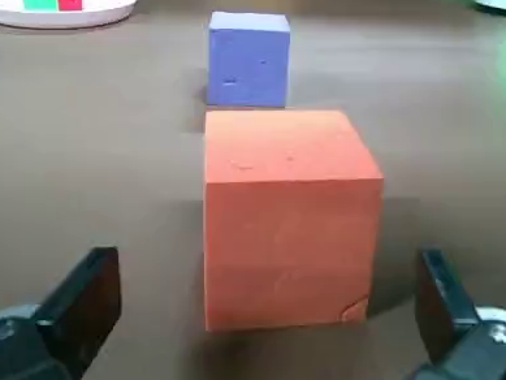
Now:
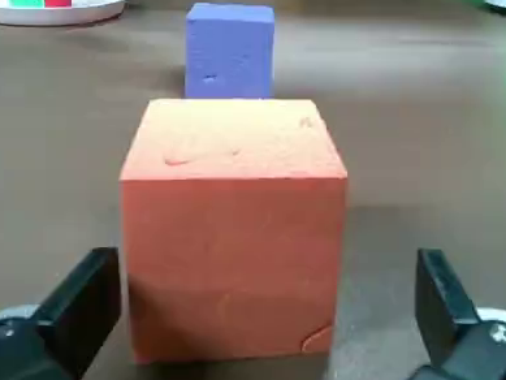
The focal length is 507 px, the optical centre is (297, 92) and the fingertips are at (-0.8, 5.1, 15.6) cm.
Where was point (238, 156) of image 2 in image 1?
[293, 161]
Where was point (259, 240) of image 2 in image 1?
[312, 229]
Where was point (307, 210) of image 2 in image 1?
[352, 205]
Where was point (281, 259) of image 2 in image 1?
[328, 245]
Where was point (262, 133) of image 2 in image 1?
[307, 141]
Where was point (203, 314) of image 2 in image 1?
[263, 291]
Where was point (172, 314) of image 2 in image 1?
[238, 291]
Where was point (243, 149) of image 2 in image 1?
[296, 155]
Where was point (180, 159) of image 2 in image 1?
[247, 164]
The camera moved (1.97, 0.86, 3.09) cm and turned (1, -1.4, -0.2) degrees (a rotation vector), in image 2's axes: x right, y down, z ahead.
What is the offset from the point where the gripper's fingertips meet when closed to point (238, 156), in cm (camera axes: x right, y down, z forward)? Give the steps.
In image 1: (293, 161)
Lens distortion: small
With the camera's turn undone = (293, 161) rotated by (-1, 1.4, 0.2) degrees = (305, 170)
Shift in x = 305 − 238 = 67 px
Pixels from centre = 305 − 297 = 8 px
Depth = (focal length × move right − pixels from centre × move ahead) ÷ shift = (507 × 1.97 − 8 × 3.09) ÷ 67 = (998.79 − 24.72) ÷ 67 = 974.07 ÷ 67 = 14.5 cm
Right of the camera = (x − centre x) × depth ÷ focal length = (238 − 297) × 14.5 ÷ 507 = -1.7 cm
Down from the camera = (y − centre y) × depth ÷ focal length = (156 − 92) × 14.5 ÷ 507 = 1.8 cm
Offset = (right, down, depth) − fingertips = (-1.7, 1.8, 14.5) − (-0.8, 5.1, 15.6) = (-0.9, -3.3, -1.1) cm
Between the fingers? no
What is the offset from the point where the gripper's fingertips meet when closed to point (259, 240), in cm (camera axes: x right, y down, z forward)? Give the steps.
In image 1: (312, 229)
Lens distortion: small
With the camera's turn undone = (312, 229) rotated by (-1, 1.4, 0.2) degrees = (324, 239)
Shift in x = 324 − 259 = 65 px
Pixels from centre = 324 − 297 = 27 px
Depth = (focal length × move right − pixels from centre × move ahead) ÷ shift = (507 × 1.97 − 27 × 3.09) ÷ 65 = (998.79 − 83.43) ÷ 65 = 915.36 ÷ 65 = 14.1 cm
Right of the camera = (x − centre x) × depth ÷ focal length = (259 − 297) × 14.1 ÷ 507 = -1.1 cm
Down from the camera = (y − centre y) × depth ÷ focal length = (240 − 92) × 14.1 ÷ 507 = 4.1 cm
Offset = (right, down, depth) − fingertips = (-1.1, 4.1, 14.1) − (-0.8, 5.1, 15.6) = (-0.3, -1.0, -1.5) cm
Between the fingers? maybe
